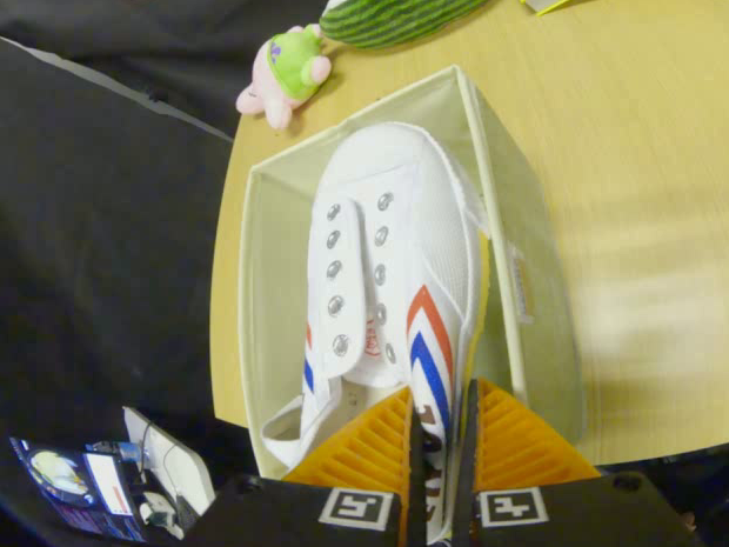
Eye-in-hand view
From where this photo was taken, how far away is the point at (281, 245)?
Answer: 0.322 meters.
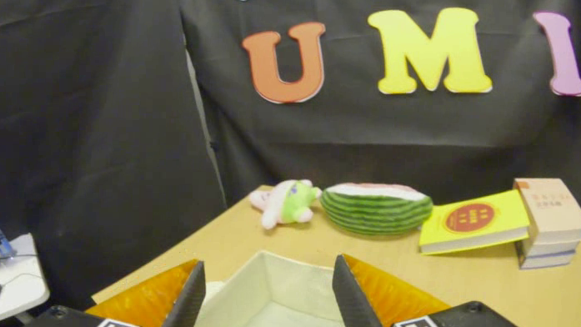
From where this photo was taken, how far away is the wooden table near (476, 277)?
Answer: 0.435 meters.
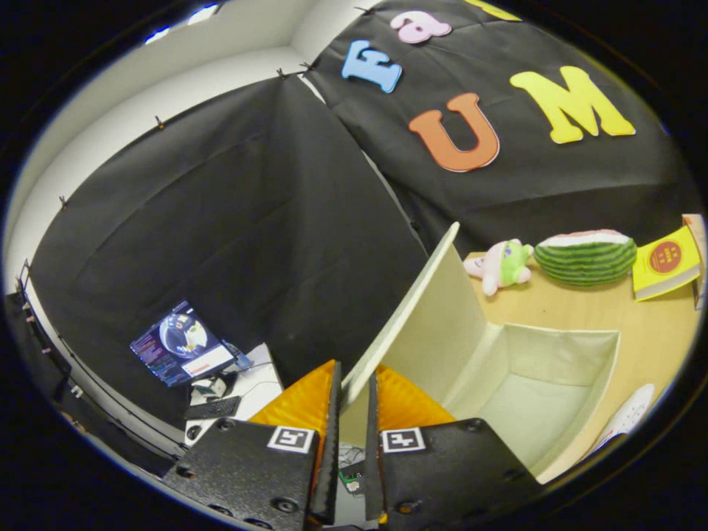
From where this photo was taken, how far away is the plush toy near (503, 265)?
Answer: 0.635 meters.
